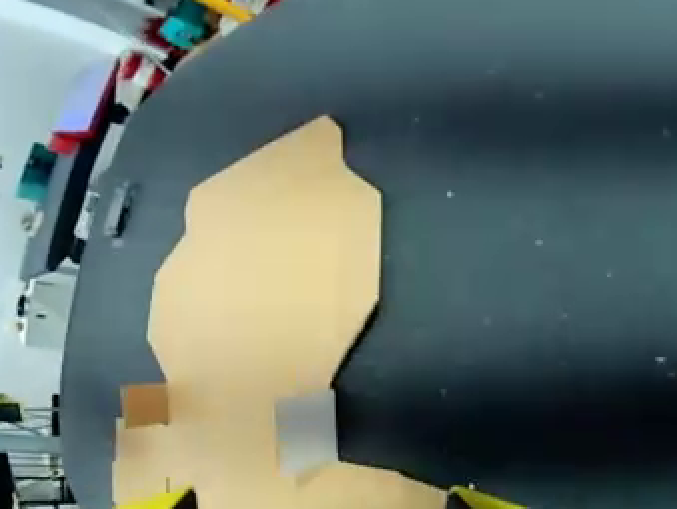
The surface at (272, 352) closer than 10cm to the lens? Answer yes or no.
No.
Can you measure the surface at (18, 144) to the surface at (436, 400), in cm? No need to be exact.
328cm.
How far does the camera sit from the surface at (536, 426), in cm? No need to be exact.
15cm.
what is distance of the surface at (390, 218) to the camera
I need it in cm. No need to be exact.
23cm.
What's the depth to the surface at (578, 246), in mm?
158mm.
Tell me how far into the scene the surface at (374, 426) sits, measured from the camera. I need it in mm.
195mm.
